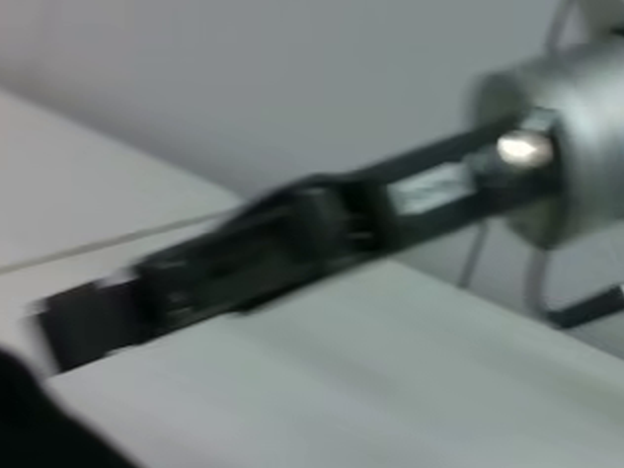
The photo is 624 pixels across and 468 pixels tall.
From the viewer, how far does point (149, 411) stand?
0.514m

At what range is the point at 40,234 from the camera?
667mm

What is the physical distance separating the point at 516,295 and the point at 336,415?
13.00 inches

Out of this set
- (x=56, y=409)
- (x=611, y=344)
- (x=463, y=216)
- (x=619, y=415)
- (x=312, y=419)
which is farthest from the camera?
(x=611, y=344)

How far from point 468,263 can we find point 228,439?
0.406 m

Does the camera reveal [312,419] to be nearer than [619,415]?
Yes

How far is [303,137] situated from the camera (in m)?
0.922

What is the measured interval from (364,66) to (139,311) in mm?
554

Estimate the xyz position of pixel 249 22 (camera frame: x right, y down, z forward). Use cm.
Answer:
(-4.7, -16.1, 92.4)

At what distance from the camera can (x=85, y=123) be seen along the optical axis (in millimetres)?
923

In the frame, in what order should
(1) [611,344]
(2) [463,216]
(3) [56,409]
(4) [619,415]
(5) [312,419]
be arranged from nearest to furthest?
(2) [463,216]
(3) [56,409]
(5) [312,419]
(4) [619,415]
(1) [611,344]

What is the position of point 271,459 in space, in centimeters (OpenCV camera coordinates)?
(-1.7, 9.6, 50.9)

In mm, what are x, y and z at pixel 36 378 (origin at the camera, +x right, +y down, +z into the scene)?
(-109, 57, 483)

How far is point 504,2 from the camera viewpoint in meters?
0.849

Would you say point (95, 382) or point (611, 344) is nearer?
point (95, 382)

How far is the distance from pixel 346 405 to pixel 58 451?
183mm

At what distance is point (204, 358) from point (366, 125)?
360 mm

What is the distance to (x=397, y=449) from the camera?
0.559 metres

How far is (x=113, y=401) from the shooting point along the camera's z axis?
1.678ft

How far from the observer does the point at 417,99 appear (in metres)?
0.883

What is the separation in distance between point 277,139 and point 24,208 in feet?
0.911

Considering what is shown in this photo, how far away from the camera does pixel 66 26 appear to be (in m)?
0.981

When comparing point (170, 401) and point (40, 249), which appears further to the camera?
point (40, 249)
